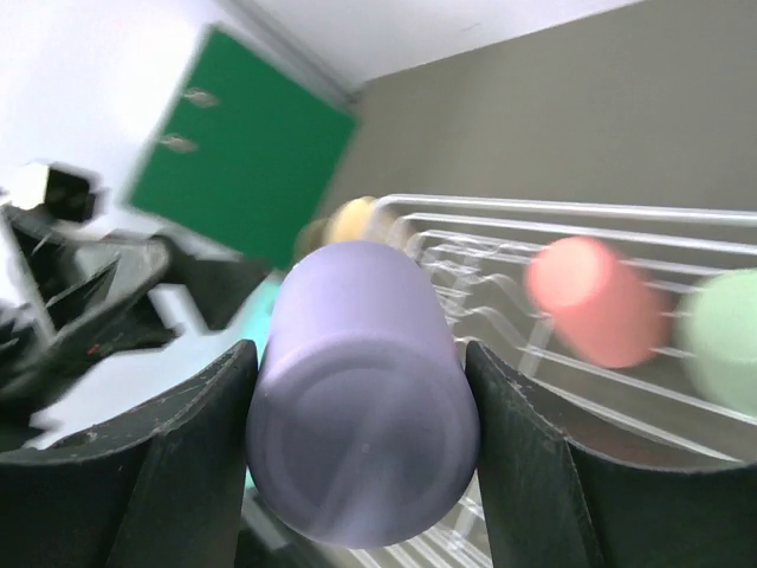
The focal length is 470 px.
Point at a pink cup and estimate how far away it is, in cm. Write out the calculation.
Pixel: (606, 312)
Edges: (562, 338), (633, 267)
Span in the image = √((633 - 562)² + (338 - 267)²) = 100 px
True span ≈ 7.0 cm
Distance = focal length × true span / span in the image = 470 × 7.0 / 100 = 32.9 cm
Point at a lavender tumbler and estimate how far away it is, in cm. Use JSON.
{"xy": [363, 417], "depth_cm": 11.3}
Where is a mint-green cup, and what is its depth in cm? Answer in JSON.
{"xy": [718, 322], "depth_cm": 24.2}
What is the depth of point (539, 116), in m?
0.548
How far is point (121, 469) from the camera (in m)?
0.060
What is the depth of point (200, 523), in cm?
8.8
